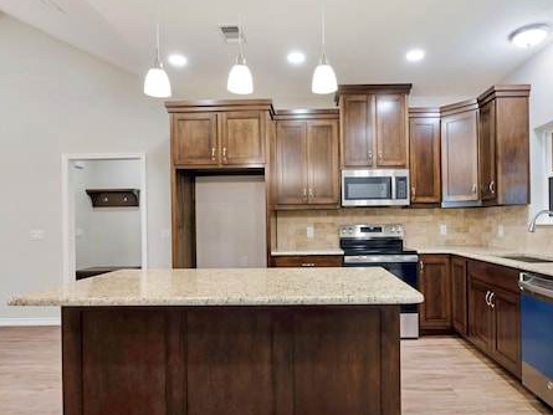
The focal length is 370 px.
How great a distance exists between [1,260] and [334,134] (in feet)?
14.3

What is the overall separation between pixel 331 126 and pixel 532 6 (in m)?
1.96

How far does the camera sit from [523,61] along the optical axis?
339 centimetres

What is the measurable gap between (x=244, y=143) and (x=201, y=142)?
16.8 inches

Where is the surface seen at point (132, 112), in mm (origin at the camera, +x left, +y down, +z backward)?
(1724, -1145, -4633)

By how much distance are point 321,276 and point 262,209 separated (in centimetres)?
244

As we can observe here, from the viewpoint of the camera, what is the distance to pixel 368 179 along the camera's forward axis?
3.83 metres

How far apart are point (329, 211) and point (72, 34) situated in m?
3.26

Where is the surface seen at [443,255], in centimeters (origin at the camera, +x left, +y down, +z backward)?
(-170, 49, -357)

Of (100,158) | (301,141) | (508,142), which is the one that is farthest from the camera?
(100,158)

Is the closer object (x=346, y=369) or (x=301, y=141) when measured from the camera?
(x=346, y=369)

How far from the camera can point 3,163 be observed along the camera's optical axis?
15.9ft

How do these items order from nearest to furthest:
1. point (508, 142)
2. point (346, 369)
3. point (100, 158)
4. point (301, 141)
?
1. point (346, 369)
2. point (508, 142)
3. point (301, 141)
4. point (100, 158)

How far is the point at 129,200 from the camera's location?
6277 mm

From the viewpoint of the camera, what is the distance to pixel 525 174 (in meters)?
3.22

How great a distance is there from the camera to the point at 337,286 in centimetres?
164

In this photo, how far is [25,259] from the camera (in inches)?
189

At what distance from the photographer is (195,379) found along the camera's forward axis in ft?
5.95

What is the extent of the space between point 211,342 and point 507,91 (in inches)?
132

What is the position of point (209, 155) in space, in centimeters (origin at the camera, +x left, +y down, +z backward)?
(66, -51, -376)

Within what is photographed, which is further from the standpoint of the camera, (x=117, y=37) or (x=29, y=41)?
(x=29, y=41)

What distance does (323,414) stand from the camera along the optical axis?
1735 mm

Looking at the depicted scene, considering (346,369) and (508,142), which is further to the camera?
(508,142)
